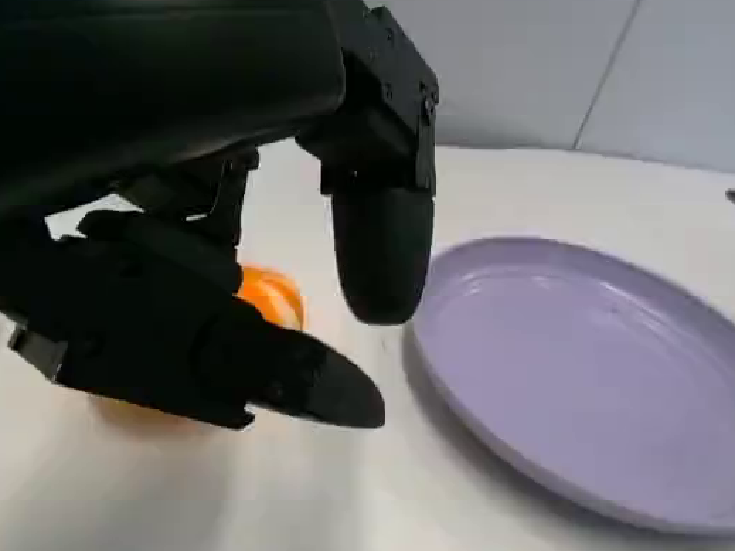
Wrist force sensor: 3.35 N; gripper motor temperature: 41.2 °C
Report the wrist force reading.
3.35 N
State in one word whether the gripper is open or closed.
Open
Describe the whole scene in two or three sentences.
A black robotic gripper reaches in from the left over a white surface. To its right is a round purple plate with a raised rim, and an orange object is mostly hidden behind the gripper. A pale grey wall or panel with a thin seam is in the background.
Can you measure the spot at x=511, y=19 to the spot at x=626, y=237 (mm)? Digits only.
232
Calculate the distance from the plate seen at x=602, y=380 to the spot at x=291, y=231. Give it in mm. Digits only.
205
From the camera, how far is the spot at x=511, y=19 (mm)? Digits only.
516
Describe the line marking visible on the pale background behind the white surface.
A thin, dark slanted seam
